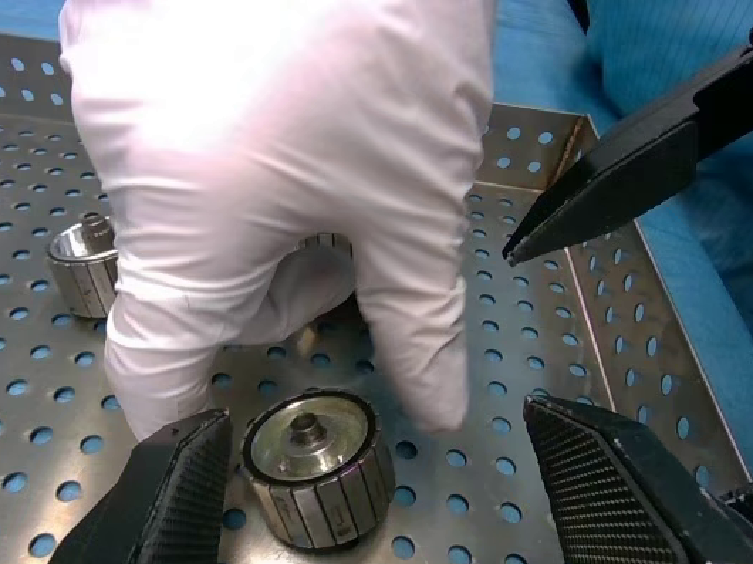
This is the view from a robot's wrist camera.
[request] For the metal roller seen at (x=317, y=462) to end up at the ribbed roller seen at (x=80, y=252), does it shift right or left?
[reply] Left
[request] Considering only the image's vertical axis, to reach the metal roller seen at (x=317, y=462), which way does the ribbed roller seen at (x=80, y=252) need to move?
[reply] Down
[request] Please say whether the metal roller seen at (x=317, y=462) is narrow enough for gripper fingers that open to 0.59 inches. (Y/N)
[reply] N
